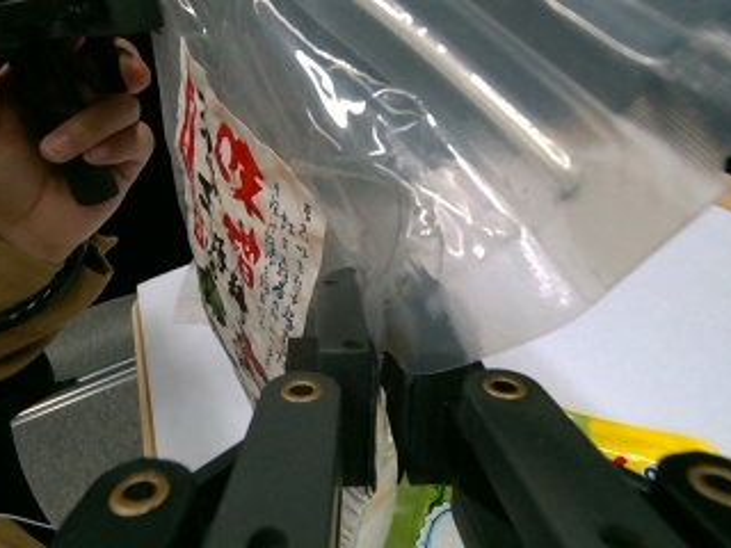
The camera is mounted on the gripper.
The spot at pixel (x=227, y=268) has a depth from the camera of 16.6 cm.
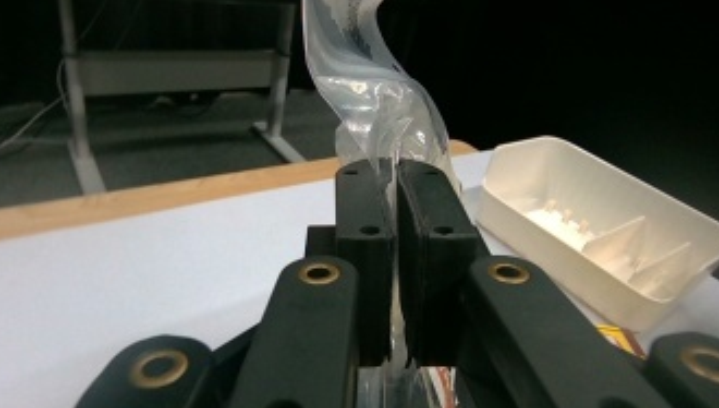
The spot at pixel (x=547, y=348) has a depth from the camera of 6.0 cm.
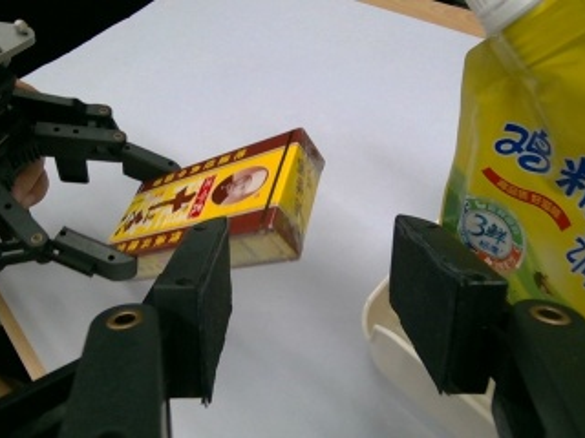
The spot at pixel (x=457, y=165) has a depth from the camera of 19.4 cm.
